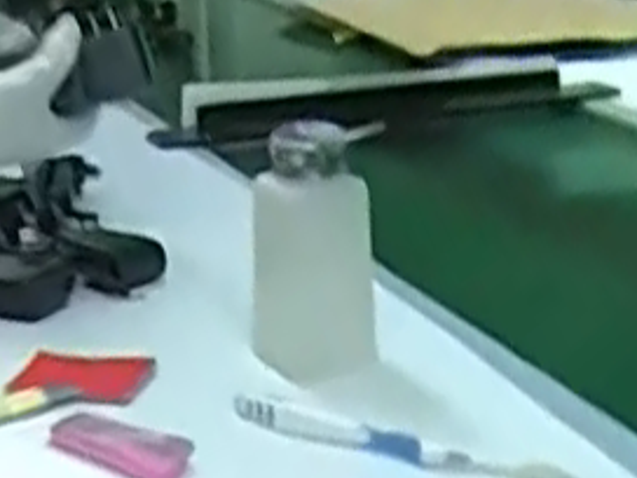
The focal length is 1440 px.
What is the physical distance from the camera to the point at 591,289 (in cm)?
165.0

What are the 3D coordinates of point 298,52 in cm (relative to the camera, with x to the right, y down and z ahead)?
(-2.9, -27.0, 209.0)

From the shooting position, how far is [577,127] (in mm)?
1440

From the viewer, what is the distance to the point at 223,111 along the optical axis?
1352mm

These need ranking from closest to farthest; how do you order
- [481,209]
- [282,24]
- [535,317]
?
[481,209], [535,317], [282,24]

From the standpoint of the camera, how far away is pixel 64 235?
0.959 meters

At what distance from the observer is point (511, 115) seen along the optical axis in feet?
4.638

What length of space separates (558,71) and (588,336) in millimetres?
363

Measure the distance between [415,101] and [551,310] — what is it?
0.430 metres

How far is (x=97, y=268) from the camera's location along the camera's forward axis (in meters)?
0.900

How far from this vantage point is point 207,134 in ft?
4.396

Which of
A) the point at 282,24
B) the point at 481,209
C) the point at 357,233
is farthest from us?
the point at 282,24

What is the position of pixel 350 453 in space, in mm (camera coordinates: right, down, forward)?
(15, 105, 702)

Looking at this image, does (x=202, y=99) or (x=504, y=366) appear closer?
(x=504, y=366)

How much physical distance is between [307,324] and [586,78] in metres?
0.758

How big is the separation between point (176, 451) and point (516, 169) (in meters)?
0.853

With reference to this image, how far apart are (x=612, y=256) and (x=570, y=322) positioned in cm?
11.8

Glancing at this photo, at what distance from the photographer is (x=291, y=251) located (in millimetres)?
797

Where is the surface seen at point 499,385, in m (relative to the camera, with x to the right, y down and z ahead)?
(0.104, 0.084, 0.826)

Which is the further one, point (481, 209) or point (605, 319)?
point (605, 319)

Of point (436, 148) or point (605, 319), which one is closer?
point (436, 148)

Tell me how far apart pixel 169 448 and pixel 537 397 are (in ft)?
0.857

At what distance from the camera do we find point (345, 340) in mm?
866
